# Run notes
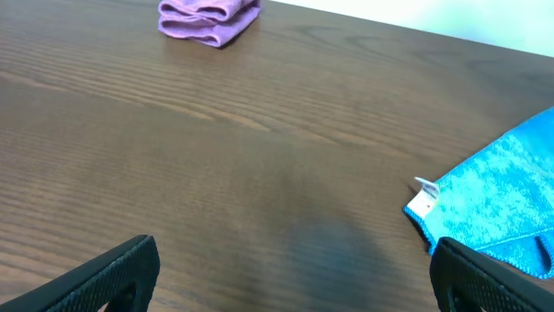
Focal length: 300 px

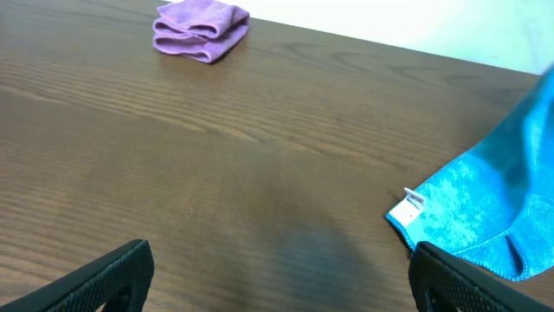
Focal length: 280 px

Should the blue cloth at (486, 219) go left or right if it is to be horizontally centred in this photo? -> left
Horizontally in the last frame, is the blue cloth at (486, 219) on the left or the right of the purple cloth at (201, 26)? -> right
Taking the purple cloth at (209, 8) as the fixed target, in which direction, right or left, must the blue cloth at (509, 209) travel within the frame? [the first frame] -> left
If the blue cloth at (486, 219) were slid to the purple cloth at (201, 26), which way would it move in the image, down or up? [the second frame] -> up
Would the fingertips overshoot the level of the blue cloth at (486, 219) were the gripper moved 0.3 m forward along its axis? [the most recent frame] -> yes
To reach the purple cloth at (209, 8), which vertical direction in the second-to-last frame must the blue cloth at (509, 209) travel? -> up
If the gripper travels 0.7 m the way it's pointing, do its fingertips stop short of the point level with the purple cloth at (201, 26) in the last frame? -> no
